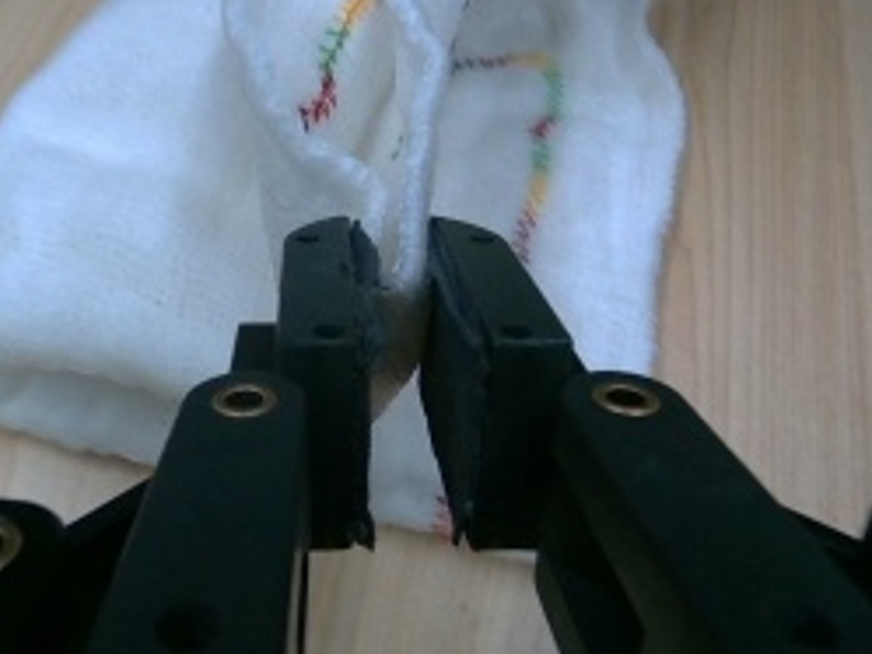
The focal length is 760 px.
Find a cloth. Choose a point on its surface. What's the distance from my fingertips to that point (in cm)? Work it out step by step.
Where the fingertips would meet: pixel (370, 271), depth: about 10.8 cm
Cloth: pixel (306, 75), depth: about 11.5 cm
Ahead = object depth - fingertip depth = 11.5 - 10.8 = 0.7 cm
Right of the fingertips: about -0.9 cm
Down from the fingertips: about -3.0 cm
Total distance = sqrt(ahead^2 + right^2 + down^2) = sqrt(0.7^2 + (-0.9)^2 + (-3.0)^2) = 3.2 cm
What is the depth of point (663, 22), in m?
0.205
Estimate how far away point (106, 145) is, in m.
0.151
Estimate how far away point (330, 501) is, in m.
0.083
